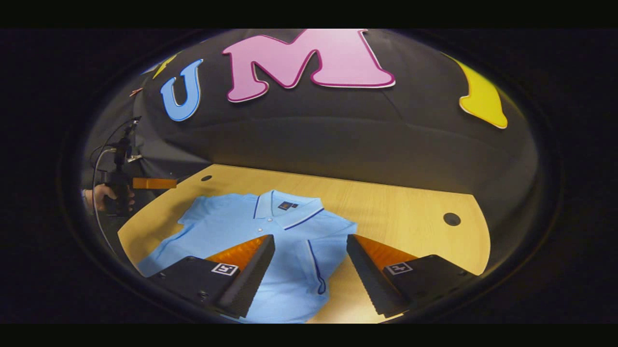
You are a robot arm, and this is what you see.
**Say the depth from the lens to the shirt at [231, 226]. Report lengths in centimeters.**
Maybe 32.4 cm.

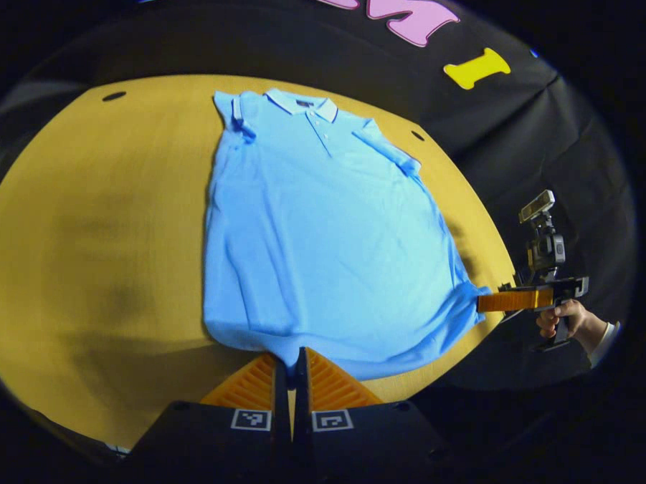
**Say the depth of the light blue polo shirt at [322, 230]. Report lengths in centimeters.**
Maybe 24.7 cm.

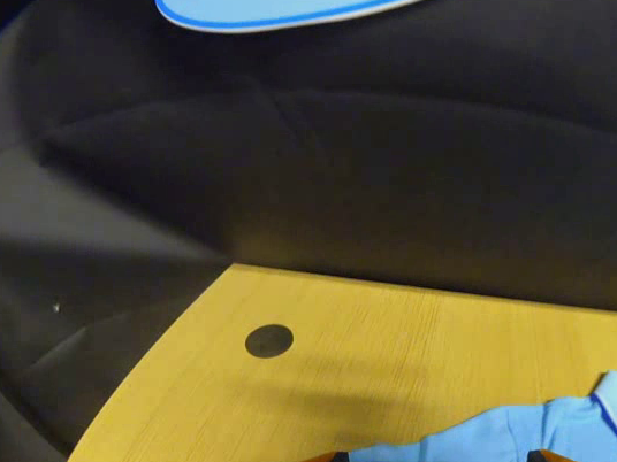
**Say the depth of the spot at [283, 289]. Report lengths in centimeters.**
Maybe 46.1 cm.

